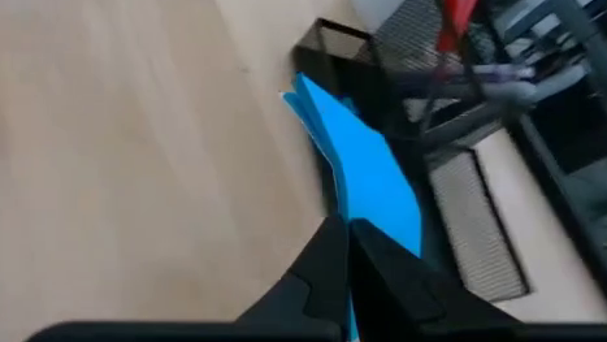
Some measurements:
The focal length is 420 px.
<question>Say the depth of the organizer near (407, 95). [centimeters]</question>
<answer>28.7 centimeters.</answer>
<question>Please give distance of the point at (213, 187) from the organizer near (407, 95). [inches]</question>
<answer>5.8 inches.</answer>
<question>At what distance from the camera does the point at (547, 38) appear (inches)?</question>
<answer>85.0 inches.</answer>
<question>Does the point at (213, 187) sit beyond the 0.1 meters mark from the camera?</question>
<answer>Yes.</answer>
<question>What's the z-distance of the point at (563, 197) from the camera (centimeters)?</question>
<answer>42.3 centimeters.</answer>
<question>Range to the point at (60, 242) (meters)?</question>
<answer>0.180 meters.</answer>
